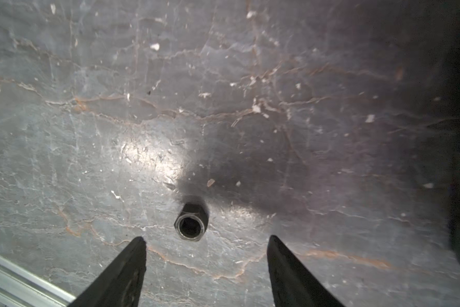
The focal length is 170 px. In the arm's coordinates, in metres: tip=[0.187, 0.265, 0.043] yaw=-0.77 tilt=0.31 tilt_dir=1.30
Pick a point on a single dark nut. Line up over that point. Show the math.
Single dark nut: at (190, 224)
Where the gripper would land: (210, 219)
Error right in the image ≈ -0.014 m
Error up in the image ≈ -0.004 m
Image right, in the arm's axes = (cos(yaw), sin(yaw)) = (cos(-0.77), sin(-0.77)) = (0.718, -0.696)
Image up, in the arm's axes = (-sin(yaw), cos(yaw)) = (0.696, 0.718)
Move = error right * image right + error up * image up = -0.014 * (0.718, -0.696) + (-0.004) * (0.696, 0.718) = (-0.013, 0.007) m
New position = tip + move = (0.187, 0.265) + (-0.013, 0.007) = (0.174, 0.272) m
Length of the move = sqrt((-0.013)^2 + 0.007^2) = 0.015 m
Lined up before moving (within 0.02 m)? 0.015 < 0.02, so yes
